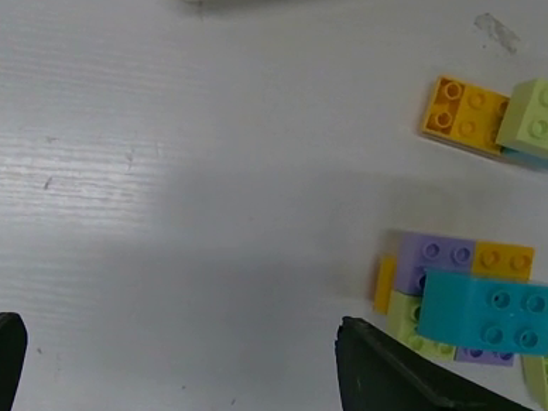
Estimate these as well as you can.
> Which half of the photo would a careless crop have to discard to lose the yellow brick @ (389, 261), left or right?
right
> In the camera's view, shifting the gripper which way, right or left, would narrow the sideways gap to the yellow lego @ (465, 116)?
right
